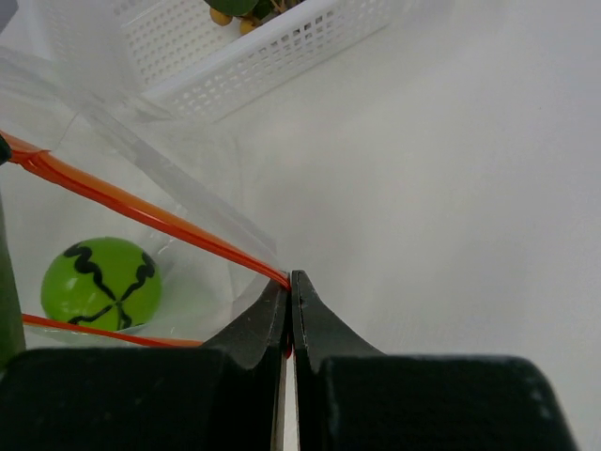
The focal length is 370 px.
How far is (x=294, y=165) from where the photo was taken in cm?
34.8

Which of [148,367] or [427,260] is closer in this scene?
[148,367]

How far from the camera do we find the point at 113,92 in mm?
363

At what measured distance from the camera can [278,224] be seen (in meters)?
0.333

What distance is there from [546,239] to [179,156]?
1.101ft

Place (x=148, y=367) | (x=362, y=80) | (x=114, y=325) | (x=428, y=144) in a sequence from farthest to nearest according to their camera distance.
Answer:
(x=362, y=80) > (x=428, y=144) > (x=114, y=325) > (x=148, y=367)

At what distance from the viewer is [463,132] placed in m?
0.325

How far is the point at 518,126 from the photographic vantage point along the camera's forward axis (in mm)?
317

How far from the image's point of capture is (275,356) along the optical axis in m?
0.073

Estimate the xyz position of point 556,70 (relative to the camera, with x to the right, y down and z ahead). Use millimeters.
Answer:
(229, -141, 325)

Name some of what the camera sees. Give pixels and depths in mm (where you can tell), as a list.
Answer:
- red-orange zip strip (141, 211)
- bag (188, 188): 360 mm

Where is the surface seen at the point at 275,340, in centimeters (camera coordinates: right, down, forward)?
(-0.5, 2.5, 8.1)

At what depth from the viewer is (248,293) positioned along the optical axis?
33.8cm

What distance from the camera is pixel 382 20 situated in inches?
14.07

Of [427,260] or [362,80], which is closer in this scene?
[427,260]

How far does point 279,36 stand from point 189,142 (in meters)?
0.145

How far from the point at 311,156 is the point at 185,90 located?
124 mm

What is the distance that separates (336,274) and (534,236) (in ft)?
0.523
